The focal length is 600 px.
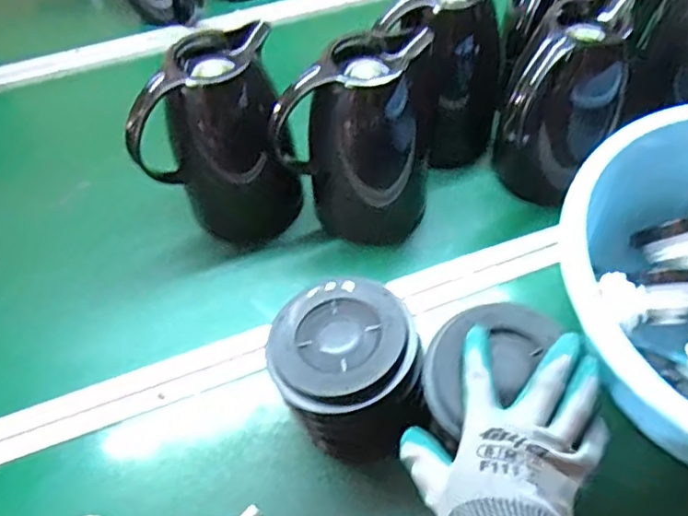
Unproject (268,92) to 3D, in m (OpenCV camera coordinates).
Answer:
(-0.074, -0.164, 0.598)

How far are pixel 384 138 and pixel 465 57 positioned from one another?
0.466ft

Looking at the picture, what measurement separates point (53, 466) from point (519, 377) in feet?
1.333

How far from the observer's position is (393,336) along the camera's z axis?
46.7 cm

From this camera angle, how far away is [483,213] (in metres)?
0.683

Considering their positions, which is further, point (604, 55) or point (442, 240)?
point (442, 240)

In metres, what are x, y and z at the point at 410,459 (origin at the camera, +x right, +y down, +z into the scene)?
(0.048, 0.146, 0.431)

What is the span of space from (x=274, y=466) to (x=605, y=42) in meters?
0.495

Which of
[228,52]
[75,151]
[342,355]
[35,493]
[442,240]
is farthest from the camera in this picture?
[75,151]

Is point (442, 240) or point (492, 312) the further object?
point (442, 240)

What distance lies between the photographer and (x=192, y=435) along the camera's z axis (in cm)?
54.4

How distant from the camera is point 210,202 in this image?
645mm

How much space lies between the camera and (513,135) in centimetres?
58.1

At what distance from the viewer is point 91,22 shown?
116.4 cm

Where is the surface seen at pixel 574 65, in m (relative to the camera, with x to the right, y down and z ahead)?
(0.225, -0.187, 0.570)

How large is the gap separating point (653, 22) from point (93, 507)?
0.763m

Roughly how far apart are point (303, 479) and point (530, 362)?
8.54 inches

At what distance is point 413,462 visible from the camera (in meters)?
0.428

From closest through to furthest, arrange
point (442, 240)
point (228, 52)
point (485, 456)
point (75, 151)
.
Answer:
point (485, 456), point (228, 52), point (442, 240), point (75, 151)

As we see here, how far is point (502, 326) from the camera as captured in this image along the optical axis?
469 mm

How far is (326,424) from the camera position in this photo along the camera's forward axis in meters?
0.523

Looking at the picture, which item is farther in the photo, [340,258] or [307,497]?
[340,258]

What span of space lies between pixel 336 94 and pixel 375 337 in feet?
0.747
